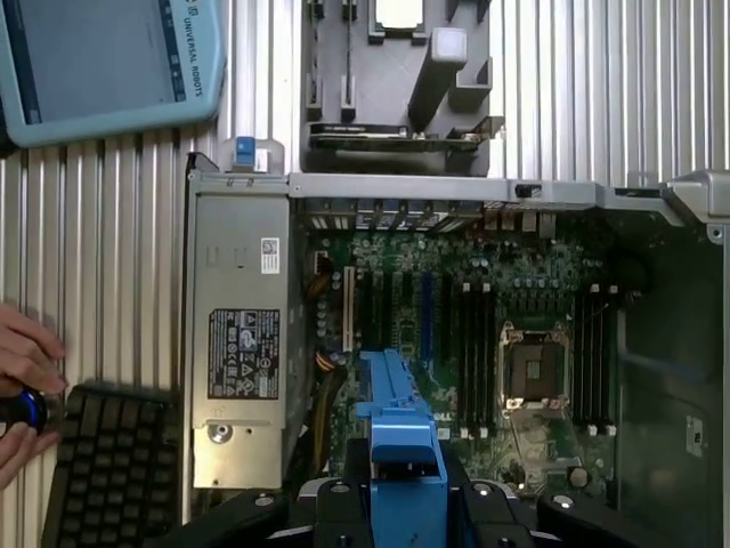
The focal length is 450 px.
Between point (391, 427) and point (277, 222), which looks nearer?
point (391, 427)

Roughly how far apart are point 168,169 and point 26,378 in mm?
254

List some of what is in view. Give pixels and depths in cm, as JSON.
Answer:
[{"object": "pale blue tablet", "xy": [107, 64], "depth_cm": 45.3}]

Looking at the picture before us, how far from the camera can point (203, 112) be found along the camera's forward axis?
0.45m

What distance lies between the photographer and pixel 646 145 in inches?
19.67

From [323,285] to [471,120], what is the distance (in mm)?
251

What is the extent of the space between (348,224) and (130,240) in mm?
242

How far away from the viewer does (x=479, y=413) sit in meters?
0.47

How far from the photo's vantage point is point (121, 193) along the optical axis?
48.2cm

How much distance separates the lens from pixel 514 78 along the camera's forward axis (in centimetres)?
49.6

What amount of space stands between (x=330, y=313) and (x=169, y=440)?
0.21 meters

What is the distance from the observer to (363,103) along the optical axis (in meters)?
0.48

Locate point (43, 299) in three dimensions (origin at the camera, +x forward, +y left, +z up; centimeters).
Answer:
(48.0, 34.6, -2.2)

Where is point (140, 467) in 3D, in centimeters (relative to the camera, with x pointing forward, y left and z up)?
(44.6, 22.4, -18.9)

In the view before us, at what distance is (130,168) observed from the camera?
18.94 inches

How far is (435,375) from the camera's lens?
0.47m

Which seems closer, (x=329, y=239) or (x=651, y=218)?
(x=651, y=218)

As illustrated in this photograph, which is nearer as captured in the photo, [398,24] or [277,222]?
[277,222]
